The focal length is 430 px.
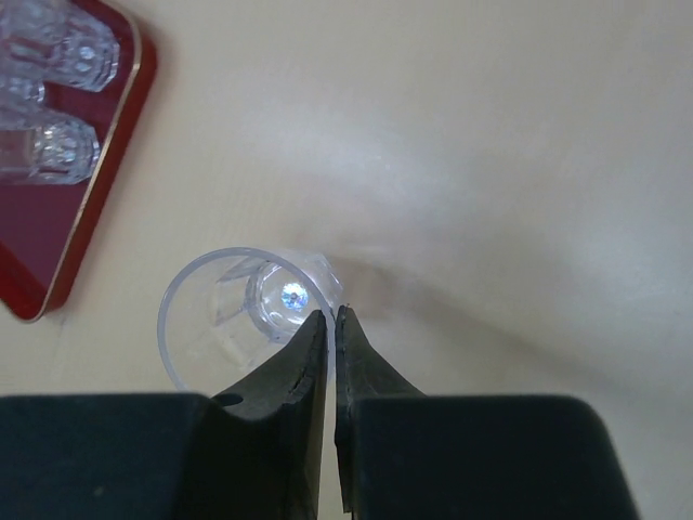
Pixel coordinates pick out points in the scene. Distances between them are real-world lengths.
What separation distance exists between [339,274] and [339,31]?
0.129m

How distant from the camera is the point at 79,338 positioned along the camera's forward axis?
1.059 feet

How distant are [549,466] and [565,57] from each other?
202 mm

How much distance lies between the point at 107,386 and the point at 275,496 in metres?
0.311

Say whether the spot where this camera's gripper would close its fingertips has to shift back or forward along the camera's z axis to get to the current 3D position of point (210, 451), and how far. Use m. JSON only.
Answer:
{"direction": "back", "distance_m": 0.114}

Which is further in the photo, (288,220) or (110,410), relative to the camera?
(288,220)

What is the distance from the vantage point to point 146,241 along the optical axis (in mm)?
289

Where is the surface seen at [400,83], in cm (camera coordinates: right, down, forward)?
(2.6, -9.0, 21.4)

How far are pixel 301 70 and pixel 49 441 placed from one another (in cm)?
23.7

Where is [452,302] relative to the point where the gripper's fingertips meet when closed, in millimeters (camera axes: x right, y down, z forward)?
(56, 0, 60)

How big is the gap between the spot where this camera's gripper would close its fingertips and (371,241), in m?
0.083

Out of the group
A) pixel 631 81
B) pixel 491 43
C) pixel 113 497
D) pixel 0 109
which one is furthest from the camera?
pixel 0 109

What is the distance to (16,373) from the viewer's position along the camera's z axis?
359 mm

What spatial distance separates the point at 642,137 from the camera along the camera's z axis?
175mm

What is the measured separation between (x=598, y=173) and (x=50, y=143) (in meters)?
0.359

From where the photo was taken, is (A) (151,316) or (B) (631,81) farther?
(A) (151,316)

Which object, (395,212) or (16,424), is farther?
(395,212)

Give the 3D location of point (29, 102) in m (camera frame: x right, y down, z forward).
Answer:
(-0.243, -0.122, 0.322)

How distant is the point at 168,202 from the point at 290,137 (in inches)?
3.90

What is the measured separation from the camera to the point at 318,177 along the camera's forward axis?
23.5cm

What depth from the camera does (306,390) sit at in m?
0.080

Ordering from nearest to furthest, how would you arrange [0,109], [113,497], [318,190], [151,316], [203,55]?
[113,497] → [318,190] → [203,55] → [151,316] → [0,109]

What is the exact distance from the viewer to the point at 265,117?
24.6cm

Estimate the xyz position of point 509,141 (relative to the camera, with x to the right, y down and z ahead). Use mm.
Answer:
(74, -56, 195)

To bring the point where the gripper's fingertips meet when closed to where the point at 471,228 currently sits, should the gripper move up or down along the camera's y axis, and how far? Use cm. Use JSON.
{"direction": "up", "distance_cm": 3.6}

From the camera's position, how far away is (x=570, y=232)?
187 mm

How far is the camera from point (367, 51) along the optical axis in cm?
22.0
